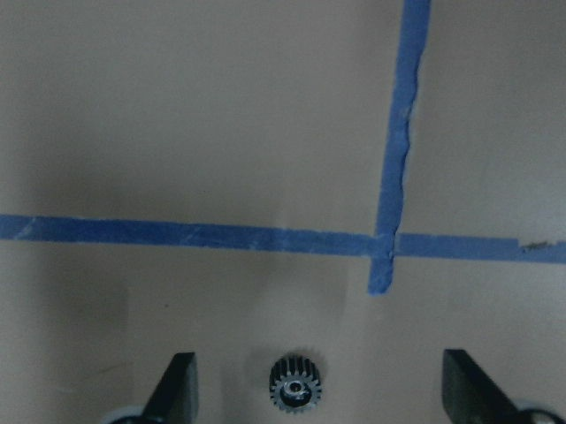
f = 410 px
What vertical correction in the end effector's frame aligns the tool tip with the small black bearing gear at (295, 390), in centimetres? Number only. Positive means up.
-2.0
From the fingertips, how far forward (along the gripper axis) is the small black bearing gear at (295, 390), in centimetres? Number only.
1.3
